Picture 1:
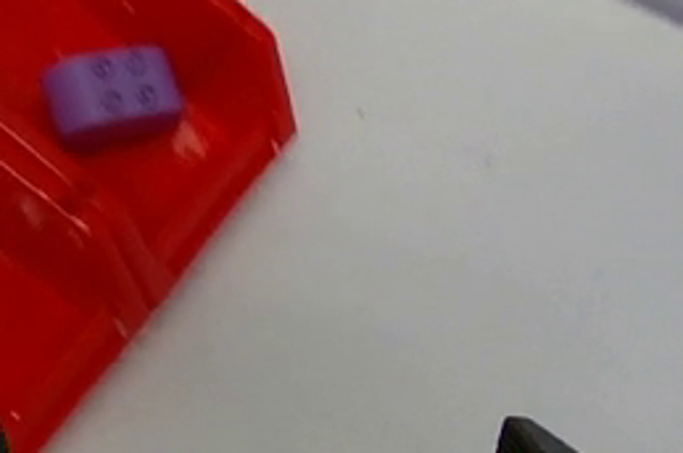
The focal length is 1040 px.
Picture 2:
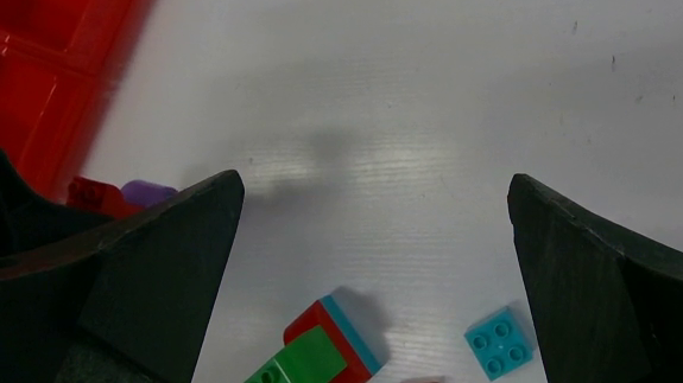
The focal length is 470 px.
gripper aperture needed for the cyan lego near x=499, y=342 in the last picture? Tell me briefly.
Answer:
Somewhere near 0.032 m.
